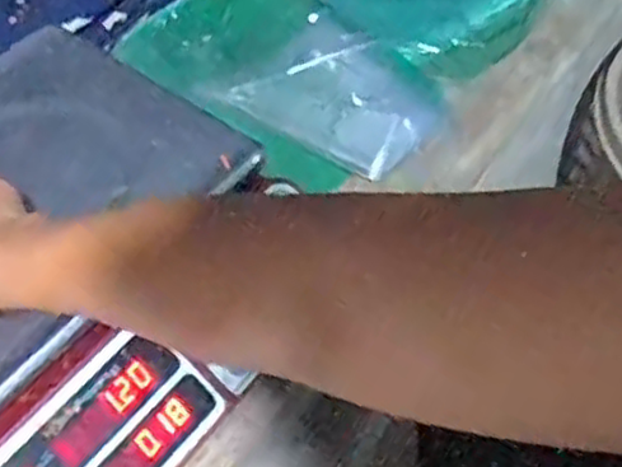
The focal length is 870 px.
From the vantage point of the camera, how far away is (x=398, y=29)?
0.79 meters

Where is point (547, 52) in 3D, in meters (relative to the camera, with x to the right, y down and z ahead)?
(0.211, -0.161, 0.764)

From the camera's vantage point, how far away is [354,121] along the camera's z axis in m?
0.72

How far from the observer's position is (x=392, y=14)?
31.44 inches

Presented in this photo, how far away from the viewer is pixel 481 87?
28.98 inches

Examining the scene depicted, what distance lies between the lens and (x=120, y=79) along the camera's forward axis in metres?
0.72

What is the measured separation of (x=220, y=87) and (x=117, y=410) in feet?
1.12

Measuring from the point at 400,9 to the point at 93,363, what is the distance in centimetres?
44.8

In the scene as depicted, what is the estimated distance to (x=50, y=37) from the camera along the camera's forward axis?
0.70m

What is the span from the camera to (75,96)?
2.390 ft

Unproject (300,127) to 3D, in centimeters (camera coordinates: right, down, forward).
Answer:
(-0.8, -8.6, 70.6)

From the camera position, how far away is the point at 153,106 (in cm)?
73.3

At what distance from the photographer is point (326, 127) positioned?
2.324 feet

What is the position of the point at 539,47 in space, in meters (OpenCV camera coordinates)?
(0.204, -0.165, 0.763)

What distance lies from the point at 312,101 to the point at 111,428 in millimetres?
324
